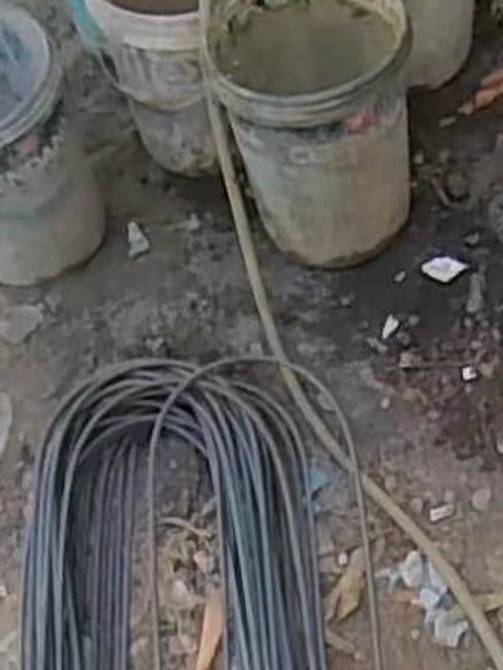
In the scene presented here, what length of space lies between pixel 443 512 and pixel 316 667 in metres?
0.312

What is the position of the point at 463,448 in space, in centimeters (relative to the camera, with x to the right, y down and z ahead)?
(32.7, 17.4, 152.6)

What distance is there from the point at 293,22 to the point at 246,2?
0.266ft

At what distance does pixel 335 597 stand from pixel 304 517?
0.133 meters

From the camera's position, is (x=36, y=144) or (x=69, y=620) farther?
(x=36, y=144)

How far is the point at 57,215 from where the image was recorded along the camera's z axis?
174.2cm

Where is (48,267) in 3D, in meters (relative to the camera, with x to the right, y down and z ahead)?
(-0.346, -0.108, 1.820)

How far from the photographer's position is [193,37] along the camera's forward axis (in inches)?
66.12

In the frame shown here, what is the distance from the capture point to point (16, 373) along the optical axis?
5.826 ft

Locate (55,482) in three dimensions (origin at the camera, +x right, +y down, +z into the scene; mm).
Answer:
(-284, 217, 1484)

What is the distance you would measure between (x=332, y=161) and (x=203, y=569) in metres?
0.637

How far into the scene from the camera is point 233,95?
1515mm

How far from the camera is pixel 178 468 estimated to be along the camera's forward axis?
158.2 cm

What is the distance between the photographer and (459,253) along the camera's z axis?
1715 mm

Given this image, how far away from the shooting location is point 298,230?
1.680 meters

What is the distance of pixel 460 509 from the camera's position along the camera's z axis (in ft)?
4.831

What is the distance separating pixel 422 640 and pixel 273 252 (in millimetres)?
717

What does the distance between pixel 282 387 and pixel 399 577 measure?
37.6 centimetres

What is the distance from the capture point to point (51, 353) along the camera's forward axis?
5.809 feet
